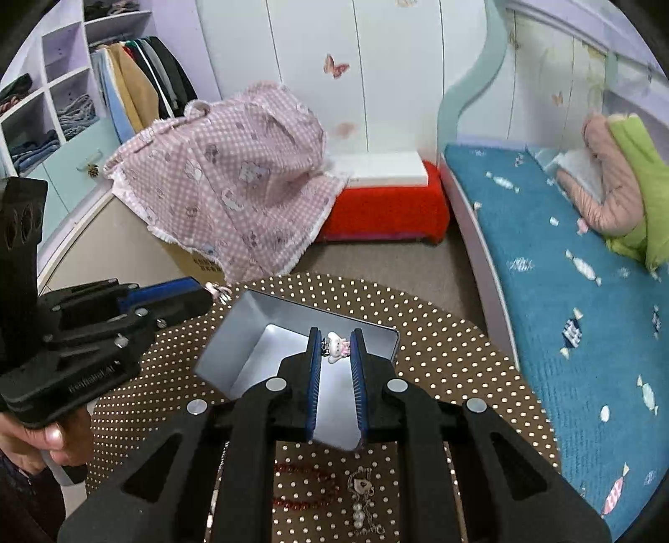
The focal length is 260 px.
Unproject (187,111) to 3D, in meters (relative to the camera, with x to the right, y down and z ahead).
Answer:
(-0.621, -0.675, 0.799)

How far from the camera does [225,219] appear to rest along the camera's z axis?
710 millimetres

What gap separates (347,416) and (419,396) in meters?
0.154

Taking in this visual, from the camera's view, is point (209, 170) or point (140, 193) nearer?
point (209, 170)

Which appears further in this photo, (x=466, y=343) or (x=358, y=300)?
(x=358, y=300)

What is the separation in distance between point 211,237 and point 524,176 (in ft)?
4.364

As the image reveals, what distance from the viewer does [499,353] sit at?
0.211 meters

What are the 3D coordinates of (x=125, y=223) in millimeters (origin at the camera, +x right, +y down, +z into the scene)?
(-793, -184, 728)

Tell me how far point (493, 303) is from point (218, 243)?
0.847 metres

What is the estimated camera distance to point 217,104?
3.029ft

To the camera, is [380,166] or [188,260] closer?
[188,260]

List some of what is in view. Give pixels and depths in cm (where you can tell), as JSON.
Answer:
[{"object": "blue bed", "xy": [564, 268]}, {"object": "pearl chain", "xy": [361, 501]}, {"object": "small white kitty charm", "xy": [338, 350], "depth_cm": 12.8}, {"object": "red bead bracelet", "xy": [300, 486]}, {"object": "grey box", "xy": [250, 334], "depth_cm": 24.3}, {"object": "pink-cloth-covered carton", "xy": [233, 175], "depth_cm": 72.4}]

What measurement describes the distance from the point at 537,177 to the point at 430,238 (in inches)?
26.00

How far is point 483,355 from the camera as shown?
8.39 inches

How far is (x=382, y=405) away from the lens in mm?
73

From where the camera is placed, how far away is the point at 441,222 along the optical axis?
1146mm

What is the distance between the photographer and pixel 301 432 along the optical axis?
0.064 metres

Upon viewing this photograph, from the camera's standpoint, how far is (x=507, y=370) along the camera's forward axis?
0.196m
